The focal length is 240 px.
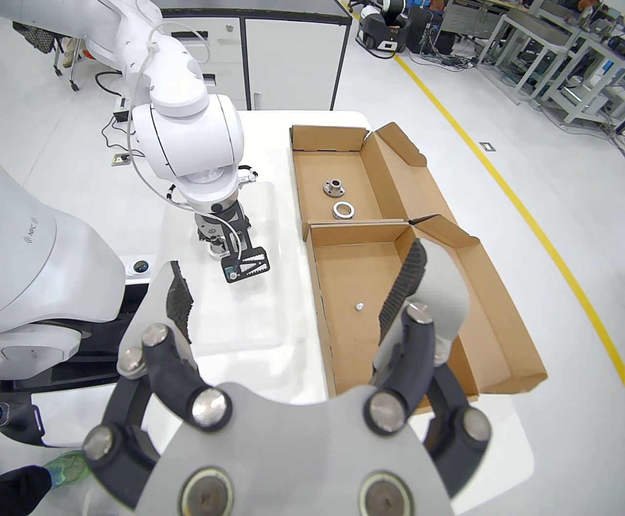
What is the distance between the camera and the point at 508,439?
1.195 feet

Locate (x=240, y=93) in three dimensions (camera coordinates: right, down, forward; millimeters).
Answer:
(-254, -641, 956)

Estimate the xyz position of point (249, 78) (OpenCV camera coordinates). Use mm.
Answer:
(-208, -672, 910)

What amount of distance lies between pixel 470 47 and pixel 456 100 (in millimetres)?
2155

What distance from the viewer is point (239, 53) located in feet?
2.740

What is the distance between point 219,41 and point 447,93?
279.9 cm

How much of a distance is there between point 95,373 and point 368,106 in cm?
265.7

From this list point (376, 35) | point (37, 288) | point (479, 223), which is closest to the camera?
point (37, 288)

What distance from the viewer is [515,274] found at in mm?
1377

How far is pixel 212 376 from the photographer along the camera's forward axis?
1.211 feet

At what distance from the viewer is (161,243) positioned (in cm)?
46.9

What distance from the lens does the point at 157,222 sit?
4.426 ft

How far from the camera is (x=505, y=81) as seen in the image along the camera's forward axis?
2.862m

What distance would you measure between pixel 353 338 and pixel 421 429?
16.7cm

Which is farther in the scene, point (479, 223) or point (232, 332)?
point (479, 223)

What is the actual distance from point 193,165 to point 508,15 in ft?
14.272

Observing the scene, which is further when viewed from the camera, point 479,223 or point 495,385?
point 479,223

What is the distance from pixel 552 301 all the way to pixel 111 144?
3.110 metres

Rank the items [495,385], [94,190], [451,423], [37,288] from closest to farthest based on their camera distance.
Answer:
[451,423]
[37,288]
[495,385]
[94,190]

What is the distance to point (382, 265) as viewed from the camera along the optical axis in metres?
0.499

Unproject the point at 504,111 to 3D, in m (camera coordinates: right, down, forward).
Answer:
(2.289, -1.556, 2.463)

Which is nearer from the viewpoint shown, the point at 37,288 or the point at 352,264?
the point at 37,288

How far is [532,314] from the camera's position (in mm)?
1253
